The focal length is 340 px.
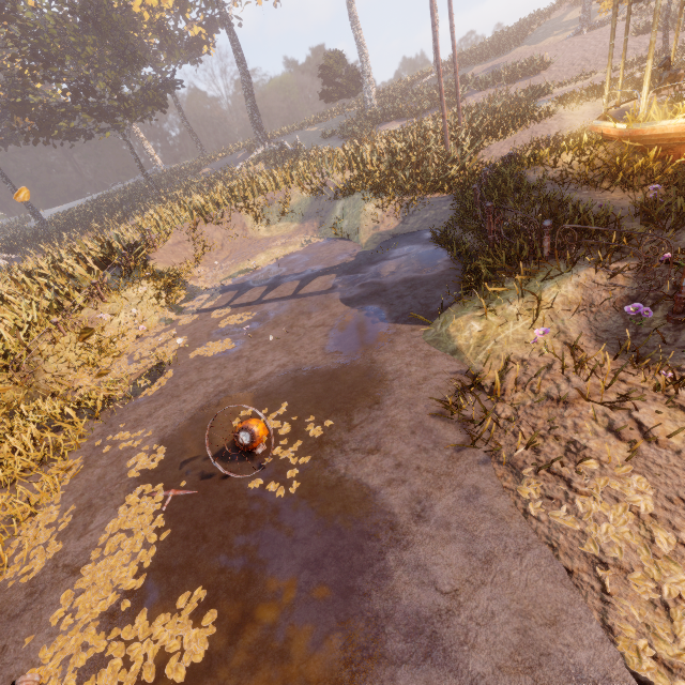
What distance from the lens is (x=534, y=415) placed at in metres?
4.16

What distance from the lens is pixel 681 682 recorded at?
2.22 m

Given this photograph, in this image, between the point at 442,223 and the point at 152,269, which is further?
the point at 152,269

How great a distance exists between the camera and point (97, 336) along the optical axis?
10.3 meters

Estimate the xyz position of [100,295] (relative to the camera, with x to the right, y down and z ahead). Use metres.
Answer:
(-8.02, -1.54, 11.34)

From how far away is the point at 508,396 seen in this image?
14.9ft

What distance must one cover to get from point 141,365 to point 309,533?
7187mm

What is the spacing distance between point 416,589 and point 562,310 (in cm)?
444

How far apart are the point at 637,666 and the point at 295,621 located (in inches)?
103

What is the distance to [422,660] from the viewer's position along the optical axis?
8.89ft

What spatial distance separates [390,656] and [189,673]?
5.99 ft

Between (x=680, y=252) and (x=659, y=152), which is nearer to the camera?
(x=680, y=252)

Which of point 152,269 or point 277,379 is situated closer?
point 277,379

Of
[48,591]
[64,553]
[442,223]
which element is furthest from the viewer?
[442,223]

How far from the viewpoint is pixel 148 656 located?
10.7ft

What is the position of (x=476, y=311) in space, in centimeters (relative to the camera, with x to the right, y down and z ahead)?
(233, -53, 594)

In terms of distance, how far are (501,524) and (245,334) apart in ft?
21.8

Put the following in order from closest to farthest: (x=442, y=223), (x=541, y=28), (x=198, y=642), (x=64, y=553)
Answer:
(x=198, y=642) → (x=64, y=553) → (x=442, y=223) → (x=541, y=28)

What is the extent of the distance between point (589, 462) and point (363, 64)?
1738 inches

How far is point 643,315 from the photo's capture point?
15.0 ft

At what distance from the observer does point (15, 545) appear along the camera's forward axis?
4.95 meters

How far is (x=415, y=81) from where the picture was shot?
42031mm

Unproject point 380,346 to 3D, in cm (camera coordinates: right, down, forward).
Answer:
(73, 7, 656)
